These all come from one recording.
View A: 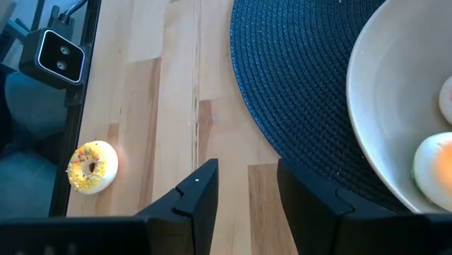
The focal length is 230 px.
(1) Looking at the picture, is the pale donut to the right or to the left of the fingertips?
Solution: left
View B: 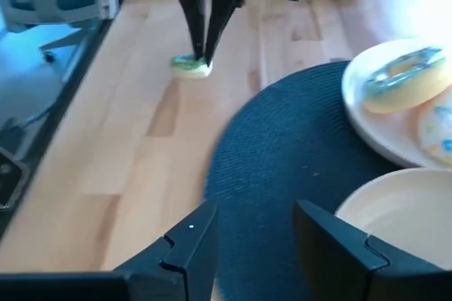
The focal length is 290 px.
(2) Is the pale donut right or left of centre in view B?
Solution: right
